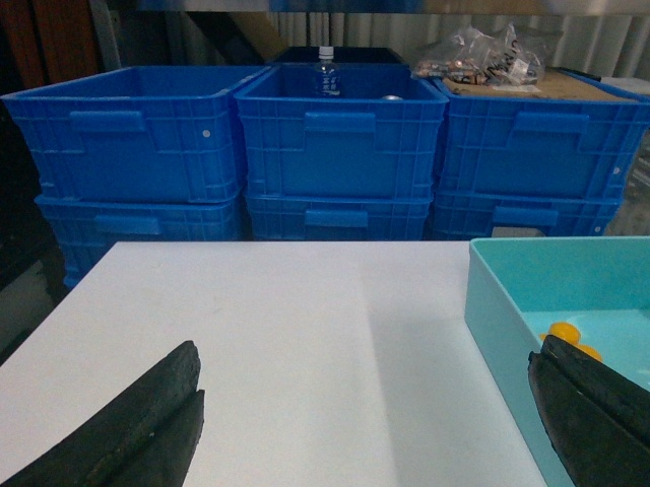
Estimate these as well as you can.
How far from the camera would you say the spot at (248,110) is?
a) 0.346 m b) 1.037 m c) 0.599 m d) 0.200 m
c
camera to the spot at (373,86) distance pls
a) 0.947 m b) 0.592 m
a
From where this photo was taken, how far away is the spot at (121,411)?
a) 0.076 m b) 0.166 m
a
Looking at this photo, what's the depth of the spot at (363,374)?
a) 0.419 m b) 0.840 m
a
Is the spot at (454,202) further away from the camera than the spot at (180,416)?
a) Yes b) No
a
